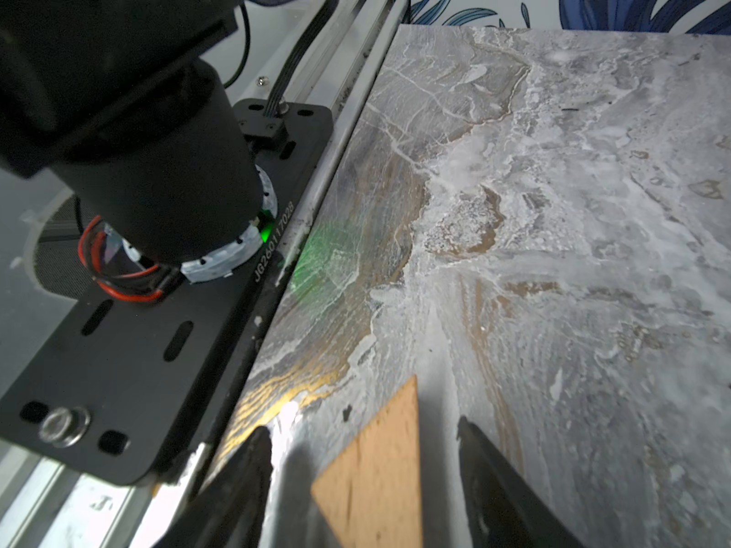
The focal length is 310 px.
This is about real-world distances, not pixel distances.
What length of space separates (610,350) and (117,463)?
17.8cm

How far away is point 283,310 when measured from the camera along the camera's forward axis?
13.8 centimetres

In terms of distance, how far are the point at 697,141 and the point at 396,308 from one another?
201 millimetres

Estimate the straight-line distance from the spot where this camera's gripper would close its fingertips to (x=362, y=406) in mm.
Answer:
20

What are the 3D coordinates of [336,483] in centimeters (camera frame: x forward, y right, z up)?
(8.0, -0.7, -5.0)

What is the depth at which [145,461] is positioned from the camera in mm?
99

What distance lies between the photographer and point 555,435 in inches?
4.18

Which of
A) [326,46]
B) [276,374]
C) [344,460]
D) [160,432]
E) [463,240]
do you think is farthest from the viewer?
[326,46]

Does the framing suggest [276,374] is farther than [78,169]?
Yes

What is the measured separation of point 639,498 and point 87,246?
222 millimetres

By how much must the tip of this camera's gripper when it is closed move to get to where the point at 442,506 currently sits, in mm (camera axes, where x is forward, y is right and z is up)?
(2, 23, -20)

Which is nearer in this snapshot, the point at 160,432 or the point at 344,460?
the point at 344,460

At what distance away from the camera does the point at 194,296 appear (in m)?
0.128

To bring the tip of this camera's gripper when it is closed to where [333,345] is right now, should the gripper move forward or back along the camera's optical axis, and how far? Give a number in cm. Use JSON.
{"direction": "forward", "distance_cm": 3.2}

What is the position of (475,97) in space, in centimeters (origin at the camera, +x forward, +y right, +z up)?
(21.1, 7.7, 11.5)

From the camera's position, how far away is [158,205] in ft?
0.341

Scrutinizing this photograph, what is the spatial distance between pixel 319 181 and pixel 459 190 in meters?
0.079

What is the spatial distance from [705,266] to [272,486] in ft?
0.644

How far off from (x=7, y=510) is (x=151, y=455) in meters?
0.051

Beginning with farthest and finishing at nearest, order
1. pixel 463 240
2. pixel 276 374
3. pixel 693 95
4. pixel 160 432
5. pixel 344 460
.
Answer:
pixel 693 95, pixel 463 240, pixel 276 374, pixel 160 432, pixel 344 460

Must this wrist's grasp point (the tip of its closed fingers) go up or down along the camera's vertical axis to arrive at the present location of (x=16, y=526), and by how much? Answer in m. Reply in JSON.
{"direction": "down", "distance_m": 0.027}

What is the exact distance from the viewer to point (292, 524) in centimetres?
9.9

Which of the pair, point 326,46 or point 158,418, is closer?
point 158,418

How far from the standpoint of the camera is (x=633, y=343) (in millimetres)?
120

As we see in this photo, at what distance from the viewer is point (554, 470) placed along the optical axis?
0.101 metres

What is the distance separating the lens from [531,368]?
0.118 metres

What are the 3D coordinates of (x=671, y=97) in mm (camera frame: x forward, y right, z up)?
(196, 199, 107)
